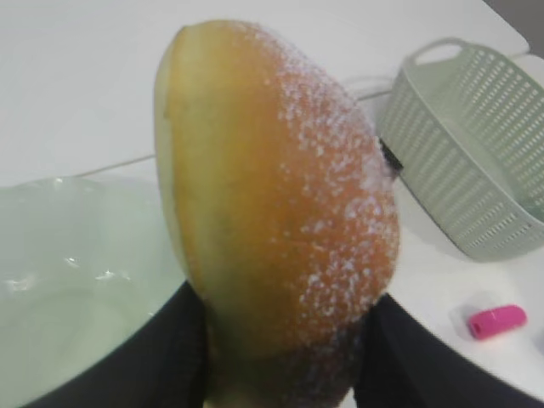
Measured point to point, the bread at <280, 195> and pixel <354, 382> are two inches apart.
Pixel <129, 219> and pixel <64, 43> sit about ten inches from each other.
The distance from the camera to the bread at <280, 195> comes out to three inches.
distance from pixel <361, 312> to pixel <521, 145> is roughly eighteen inches
